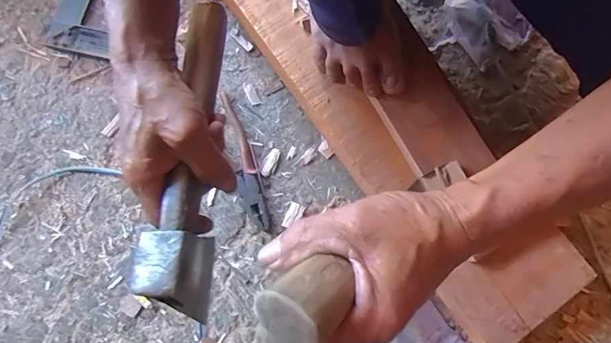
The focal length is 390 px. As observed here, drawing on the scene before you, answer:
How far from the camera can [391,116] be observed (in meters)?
0.45

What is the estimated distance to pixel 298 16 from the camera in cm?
50.1

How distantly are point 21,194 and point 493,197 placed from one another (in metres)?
0.58

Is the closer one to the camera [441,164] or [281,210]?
[441,164]

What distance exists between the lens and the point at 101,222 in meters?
0.53

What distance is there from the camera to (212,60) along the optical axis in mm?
352

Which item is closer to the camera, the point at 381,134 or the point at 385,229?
the point at 385,229

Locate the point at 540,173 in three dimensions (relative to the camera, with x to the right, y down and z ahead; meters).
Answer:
(0.133, 0.001, 0.212)

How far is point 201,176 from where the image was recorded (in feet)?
1.00

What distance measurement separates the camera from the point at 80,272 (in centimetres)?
51.4

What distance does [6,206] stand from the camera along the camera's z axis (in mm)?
531

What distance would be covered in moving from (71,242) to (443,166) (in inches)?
19.06

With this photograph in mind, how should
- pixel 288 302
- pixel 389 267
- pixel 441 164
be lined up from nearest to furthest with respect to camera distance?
pixel 288 302, pixel 389 267, pixel 441 164

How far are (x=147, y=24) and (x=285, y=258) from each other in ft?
0.68

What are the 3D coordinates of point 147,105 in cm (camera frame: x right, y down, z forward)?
(-11.3, -4.7, 28.2)

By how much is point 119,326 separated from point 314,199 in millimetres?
297

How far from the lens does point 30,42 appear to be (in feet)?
1.90

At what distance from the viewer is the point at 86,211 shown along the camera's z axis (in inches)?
20.85

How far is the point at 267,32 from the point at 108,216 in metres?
0.32

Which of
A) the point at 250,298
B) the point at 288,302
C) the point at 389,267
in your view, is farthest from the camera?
the point at 250,298

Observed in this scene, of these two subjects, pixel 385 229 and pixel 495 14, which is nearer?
pixel 385 229

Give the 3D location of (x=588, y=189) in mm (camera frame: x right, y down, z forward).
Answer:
(159, 10, 208)

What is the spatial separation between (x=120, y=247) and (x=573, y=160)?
0.51 meters
